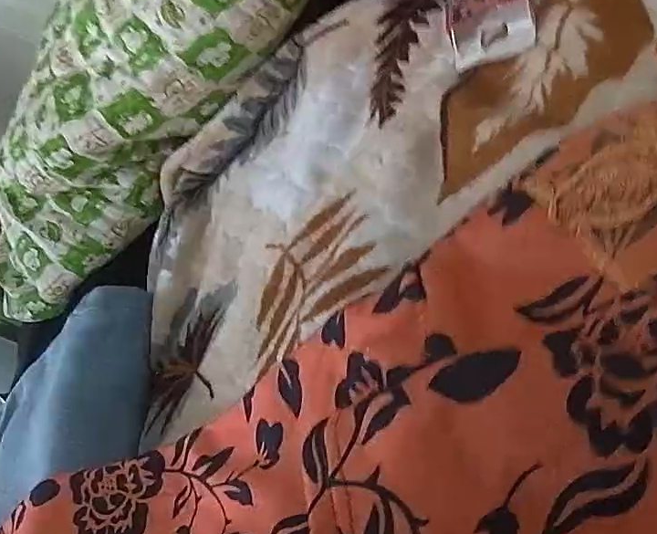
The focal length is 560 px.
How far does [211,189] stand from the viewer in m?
0.465

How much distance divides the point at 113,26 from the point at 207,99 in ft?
0.319

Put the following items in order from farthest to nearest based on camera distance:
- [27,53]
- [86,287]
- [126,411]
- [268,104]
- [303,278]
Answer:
[27,53] > [86,287] > [268,104] > [126,411] > [303,278]

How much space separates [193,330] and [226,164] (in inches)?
6.04

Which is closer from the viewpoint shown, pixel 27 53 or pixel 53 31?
pixel 53 31

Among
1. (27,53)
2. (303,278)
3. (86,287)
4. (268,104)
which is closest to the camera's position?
(303,278)

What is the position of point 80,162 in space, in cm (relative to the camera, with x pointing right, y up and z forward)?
(-20.7, 9.9, 44.6)

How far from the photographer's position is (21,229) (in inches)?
19.08

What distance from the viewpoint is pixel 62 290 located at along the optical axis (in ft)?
1.613

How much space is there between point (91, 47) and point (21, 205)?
0.172m

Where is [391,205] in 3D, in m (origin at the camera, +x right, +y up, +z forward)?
(0.032, 0.031, 0.281)

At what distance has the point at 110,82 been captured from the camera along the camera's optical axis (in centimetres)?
40.6

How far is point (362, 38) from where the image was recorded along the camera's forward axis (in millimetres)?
389

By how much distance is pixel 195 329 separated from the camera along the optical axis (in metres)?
0.378

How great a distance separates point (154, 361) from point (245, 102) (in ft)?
0.729

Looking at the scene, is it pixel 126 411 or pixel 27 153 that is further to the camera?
pixel 27 153

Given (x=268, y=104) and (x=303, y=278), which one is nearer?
(x=303, y=278)

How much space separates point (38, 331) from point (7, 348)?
1.635 feet

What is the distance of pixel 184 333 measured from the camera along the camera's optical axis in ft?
1.281

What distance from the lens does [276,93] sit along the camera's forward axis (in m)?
0.432

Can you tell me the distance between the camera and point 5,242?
513 millimetres

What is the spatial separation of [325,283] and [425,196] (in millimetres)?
68

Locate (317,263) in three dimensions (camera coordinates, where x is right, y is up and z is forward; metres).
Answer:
(-0.006, 0.002, 0.304)
